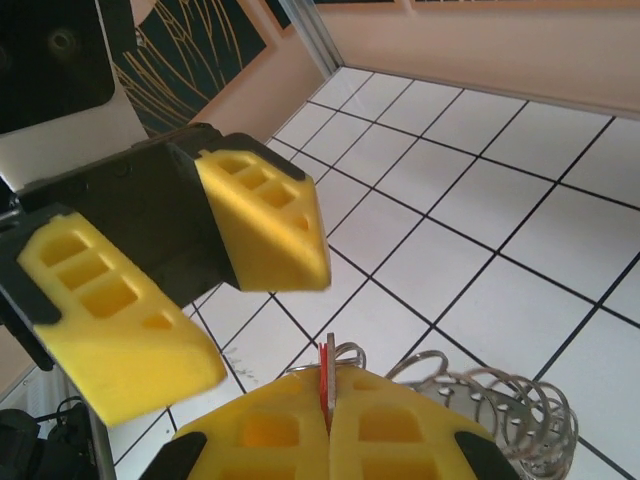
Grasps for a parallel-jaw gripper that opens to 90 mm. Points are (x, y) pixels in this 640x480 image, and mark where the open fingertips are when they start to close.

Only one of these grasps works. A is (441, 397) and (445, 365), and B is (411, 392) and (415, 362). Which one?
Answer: A

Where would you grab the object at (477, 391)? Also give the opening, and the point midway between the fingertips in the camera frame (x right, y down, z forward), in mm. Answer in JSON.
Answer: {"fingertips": [[448, 406], [450, 355]], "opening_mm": 46, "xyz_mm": [117, 123, 355]}

